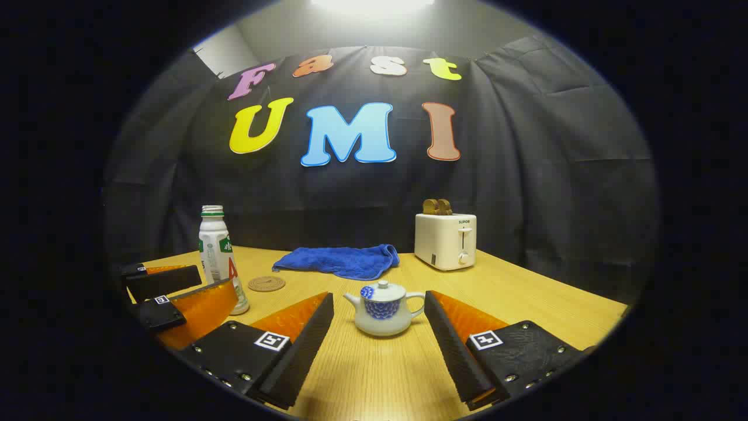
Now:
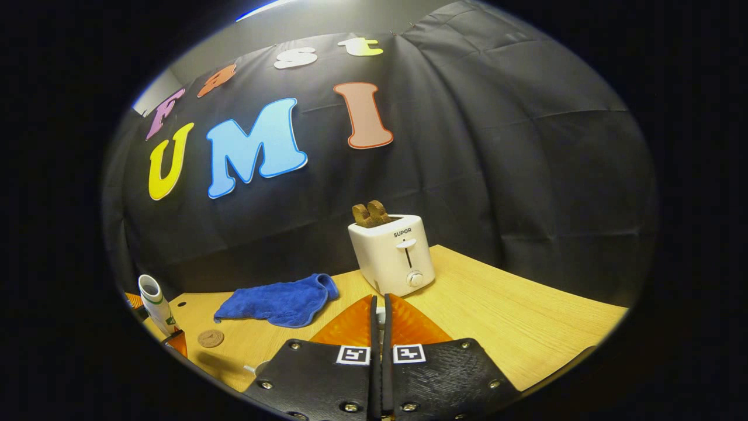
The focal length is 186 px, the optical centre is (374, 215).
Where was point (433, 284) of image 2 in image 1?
[473, 267]
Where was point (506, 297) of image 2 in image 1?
[523, 280]
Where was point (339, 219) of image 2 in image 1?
[409, 208]
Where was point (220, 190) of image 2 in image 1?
[313, 161]
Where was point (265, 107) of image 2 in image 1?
[365, 105]
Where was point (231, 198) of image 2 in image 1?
[322, 170]
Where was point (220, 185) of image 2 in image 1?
[315, 156]
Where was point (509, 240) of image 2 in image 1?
[531, 254]
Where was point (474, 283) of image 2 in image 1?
[501, 271]
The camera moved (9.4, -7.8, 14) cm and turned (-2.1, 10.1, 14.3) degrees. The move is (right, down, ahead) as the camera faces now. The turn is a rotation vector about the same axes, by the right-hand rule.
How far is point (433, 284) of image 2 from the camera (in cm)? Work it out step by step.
In image 1: (473, 267)
Lens distortion: too large to triangulate
Depth by eye ≈ 35.0 cm
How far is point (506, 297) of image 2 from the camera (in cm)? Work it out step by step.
In image 1: (523, 280)
Lens distortion: too large to triangulate
Depth by eye ≈ 21.7 cm
